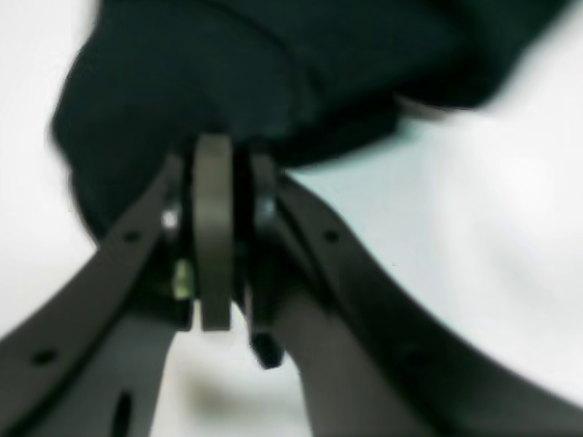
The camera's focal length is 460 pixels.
**how far is it the surface at [562, 161] to the surface at [538, 232]
Answer in cm. Leave out the unit.**
3.4

**Pick the nearer of the surface at [356, 360] and the surface at [562, 161].**
surface at [356, 360]

**How much distance separates the camera from the surface at [555, 142]? Answer in cm. Leave out the unit.**
21.7

**Tell me how far into the scene the surface at [550, 366] sits, measured from the camera. Answer in cm. Leave out the unit.**
19.5

**Between the surface at [538, 232] and the surface at [33, 130], how much farther out is the latter? Answer in cm. Leave out the unit.**
10.2

**What's the z-distance of the surface at [59, 18] from the camera? Answer in cm. Leave out the unit.**
33.5

